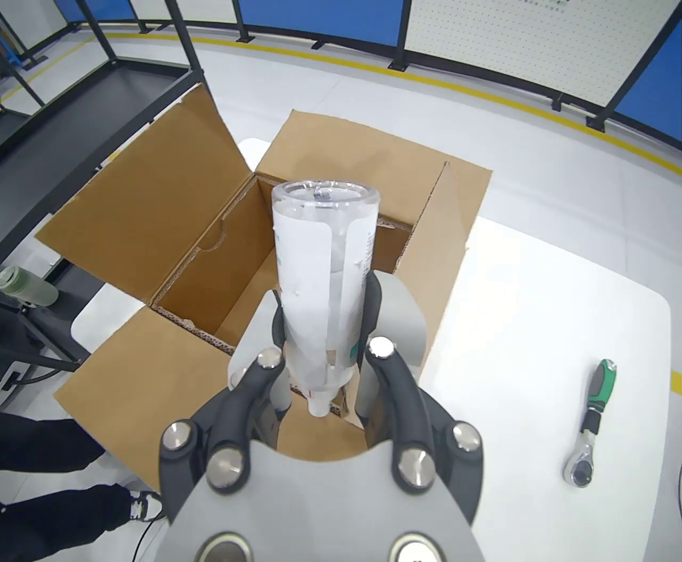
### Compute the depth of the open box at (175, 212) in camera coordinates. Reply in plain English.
The camera is 0.296 metres from the open box at (175, 212).

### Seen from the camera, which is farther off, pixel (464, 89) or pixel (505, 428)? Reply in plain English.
It's pixel (464, 89).

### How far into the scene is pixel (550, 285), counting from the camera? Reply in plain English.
Roughly 0.452 metres from the viewpoint.

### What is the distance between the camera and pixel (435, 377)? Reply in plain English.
Roughly 0.397 metres from the viewpoint.

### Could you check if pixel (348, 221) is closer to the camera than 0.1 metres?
yes

